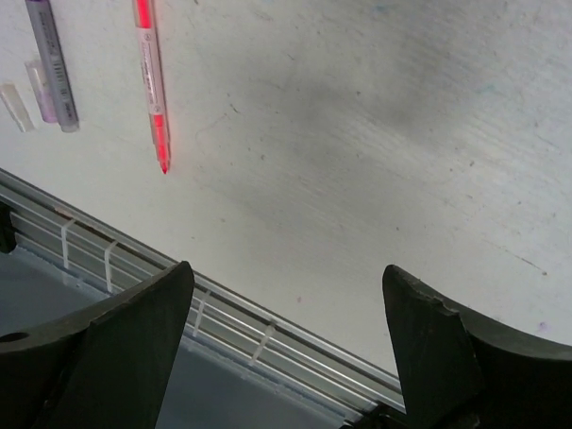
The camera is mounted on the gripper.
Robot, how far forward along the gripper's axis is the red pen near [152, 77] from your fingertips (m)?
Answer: Estimated 0.125 m.
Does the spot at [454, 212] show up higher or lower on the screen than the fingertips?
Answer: In the picture, the spot at [454, 212] appears higher than the fingertips.
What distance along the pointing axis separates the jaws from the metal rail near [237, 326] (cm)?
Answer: 7.2 cm.
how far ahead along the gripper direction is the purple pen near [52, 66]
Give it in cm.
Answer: Approx. 14.4 cm.
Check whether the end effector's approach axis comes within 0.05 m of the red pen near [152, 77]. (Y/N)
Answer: N.
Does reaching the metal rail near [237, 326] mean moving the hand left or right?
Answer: left
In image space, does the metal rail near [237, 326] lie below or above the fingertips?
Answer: The metal rail near [237, 326] appears below the fingertips in the photo.
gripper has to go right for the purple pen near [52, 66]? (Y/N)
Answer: N.
